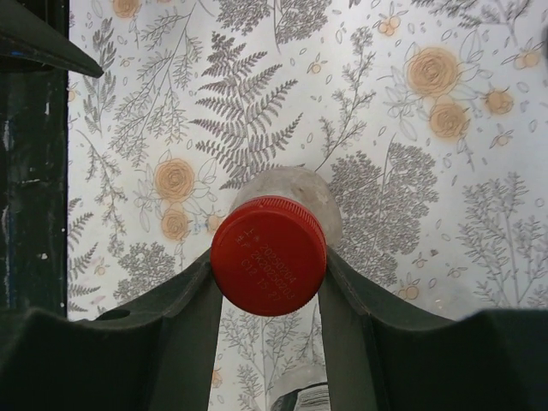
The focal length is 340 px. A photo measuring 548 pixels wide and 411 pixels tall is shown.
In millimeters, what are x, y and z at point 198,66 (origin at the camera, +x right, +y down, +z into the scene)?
(-69, -129, 303)

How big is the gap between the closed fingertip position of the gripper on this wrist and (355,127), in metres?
0.172

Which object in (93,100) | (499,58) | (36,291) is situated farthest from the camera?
(36,291)

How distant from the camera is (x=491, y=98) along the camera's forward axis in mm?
261

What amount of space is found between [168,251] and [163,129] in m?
0.113

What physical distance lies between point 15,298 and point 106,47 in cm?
27.2

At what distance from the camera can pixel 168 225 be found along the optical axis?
0.312 metres

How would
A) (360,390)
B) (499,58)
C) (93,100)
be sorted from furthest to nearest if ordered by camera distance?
(93,100), (499,58), (360,390)

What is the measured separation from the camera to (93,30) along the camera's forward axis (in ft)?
1.054

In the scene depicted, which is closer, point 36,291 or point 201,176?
point 201,176

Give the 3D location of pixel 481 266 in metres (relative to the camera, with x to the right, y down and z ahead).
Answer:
(0.165, 0.046, 0.265)

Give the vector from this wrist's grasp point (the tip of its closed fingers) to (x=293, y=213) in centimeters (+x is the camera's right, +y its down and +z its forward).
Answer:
(0.8, -1.8, -3.6)

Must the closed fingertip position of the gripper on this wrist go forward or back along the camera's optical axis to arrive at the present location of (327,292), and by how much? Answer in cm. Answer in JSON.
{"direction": "back", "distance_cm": 3.1}

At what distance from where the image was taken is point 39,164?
339mm

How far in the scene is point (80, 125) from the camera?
326 millimetres

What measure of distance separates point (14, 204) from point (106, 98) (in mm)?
149

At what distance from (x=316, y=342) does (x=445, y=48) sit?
0.265m

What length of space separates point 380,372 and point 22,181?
39.9 centimetres

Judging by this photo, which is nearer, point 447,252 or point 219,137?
point 447,252

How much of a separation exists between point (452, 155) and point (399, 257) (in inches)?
3.62

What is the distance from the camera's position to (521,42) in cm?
25.6

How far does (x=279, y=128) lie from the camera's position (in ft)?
0.955

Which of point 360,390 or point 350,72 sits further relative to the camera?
point 350,72

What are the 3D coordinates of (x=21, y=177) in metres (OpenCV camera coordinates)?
(-0.260, -0.032, 0.342)

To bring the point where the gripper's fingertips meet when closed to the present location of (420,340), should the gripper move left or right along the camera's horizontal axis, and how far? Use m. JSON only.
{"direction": "right", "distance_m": 0.021}

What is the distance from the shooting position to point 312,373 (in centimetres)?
29.1

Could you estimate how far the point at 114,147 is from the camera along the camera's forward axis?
12.59 inches
